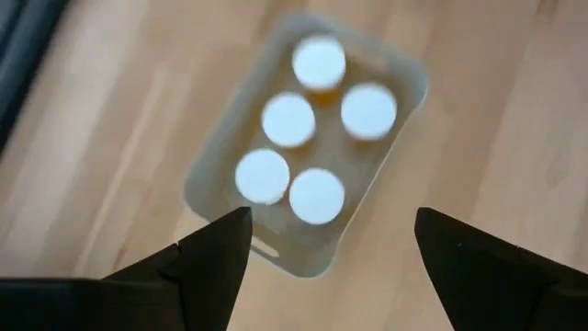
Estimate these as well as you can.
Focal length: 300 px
Q: Estimate the camera's range to the pale basket at (303,262). Use metres.
A: 0.301
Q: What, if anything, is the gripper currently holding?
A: The gripper is not holding anything.
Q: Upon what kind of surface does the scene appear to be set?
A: The scene is set on a light brown surface with the appearance of wood.
Q: What's the camera depth reading for the point at (143,197), in metres?
A: 0.323
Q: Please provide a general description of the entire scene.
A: A greyish, rounded rectangular container holds five items with round white tops, and some of them show amber sides. It rests on a light brown, wood-like surface, with a dark object partly visible at the upper left. Two black gripper fingers extend into view from the lower corners, spread apart and empty.
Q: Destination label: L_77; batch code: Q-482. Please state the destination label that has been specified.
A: The specified destination label is L_77.
Q: I need to know: is the point at (16,161) over 0.7 metres from the camera? Write 1 for yes and 0 for no.
A: 0
